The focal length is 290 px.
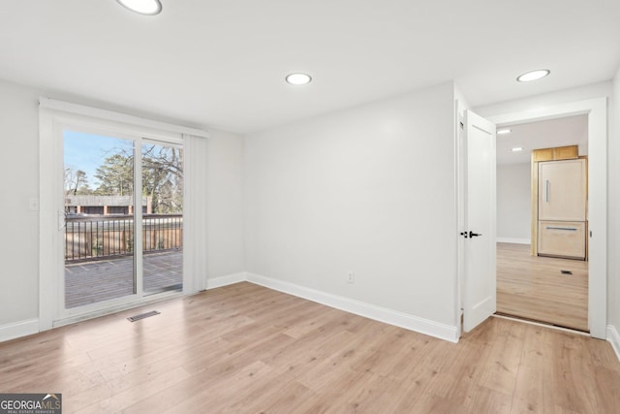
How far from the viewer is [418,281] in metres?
2.87

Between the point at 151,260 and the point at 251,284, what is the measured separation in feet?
6.78

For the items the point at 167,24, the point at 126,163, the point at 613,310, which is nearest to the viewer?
the point at 167,24

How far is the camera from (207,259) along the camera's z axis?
13.9 ft

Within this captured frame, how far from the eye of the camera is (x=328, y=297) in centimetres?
363

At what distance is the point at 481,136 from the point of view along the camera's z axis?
2990 millimetres

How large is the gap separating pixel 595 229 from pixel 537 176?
5.10 meters

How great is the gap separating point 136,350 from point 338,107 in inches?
125

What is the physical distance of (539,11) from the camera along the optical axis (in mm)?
1690

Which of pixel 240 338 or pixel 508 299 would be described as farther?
pixel 508 299

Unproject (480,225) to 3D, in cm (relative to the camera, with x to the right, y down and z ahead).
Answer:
(178, 19, 300)

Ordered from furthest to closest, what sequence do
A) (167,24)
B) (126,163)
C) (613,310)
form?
1. (126,163)
2. (613,310)
3. (167,24)

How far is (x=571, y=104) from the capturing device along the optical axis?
2.74 m

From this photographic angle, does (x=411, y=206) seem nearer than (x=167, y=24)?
No

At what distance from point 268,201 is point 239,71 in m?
2.24

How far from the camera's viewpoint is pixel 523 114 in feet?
9.80

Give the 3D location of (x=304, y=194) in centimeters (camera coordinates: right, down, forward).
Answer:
(-7, -17, 394)

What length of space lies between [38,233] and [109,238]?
79 cm

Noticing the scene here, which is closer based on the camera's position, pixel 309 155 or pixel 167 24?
pixel 167 24

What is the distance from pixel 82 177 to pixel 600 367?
16.8ft

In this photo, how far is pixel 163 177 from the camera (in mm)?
3922

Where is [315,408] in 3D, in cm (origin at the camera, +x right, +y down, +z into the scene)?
(3, 126, 178)

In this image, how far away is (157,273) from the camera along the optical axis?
15.3 feet
